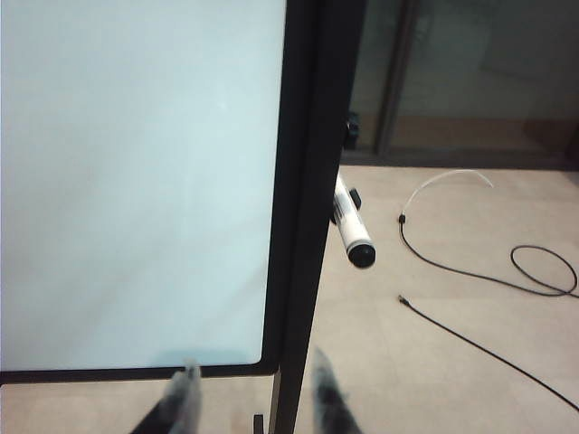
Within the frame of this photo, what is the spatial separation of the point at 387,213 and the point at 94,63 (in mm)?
1638

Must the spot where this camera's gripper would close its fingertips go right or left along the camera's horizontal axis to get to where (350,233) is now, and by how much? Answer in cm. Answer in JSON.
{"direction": "right", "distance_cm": 4.0}

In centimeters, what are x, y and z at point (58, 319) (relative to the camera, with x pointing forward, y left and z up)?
(29.9, 17.1, -7.5)

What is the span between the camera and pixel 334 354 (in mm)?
1143

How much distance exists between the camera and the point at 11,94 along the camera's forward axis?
0.683 ft

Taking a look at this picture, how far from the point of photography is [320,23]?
0.192 metres

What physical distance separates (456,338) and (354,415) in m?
0.422

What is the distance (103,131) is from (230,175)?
0.072 metres

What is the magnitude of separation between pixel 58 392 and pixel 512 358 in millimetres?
1201

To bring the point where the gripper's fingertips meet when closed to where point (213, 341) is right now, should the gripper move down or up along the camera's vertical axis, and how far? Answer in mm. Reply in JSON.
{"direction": "down", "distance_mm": 64}

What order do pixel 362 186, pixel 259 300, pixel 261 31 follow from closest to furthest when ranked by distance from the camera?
pixel 261 31 → pixel 259 300 → pixel 362 186

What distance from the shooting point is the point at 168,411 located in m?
0.080

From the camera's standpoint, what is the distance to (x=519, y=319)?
131.3cm

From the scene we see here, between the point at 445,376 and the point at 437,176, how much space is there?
1210 mm

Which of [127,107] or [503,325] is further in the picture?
[503,325]

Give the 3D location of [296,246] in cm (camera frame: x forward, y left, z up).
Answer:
(26.9, -0.1, -2.0)

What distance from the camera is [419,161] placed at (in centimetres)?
213.1

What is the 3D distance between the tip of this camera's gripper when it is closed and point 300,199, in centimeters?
16.2

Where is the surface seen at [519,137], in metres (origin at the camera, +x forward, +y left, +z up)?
(2.088, -1.136, 0.393)

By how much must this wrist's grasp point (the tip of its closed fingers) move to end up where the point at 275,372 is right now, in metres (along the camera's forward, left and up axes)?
(0.266, 0.008, -0.101)

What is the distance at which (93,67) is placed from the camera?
0.675ft

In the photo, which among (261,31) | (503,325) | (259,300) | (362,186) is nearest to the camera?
(261,31)

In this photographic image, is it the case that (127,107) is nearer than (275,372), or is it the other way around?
(127,107)

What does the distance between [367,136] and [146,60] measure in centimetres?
192.5

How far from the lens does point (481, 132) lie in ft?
6.730

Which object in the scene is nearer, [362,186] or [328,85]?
[328,85]

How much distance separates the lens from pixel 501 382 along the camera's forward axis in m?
1.114
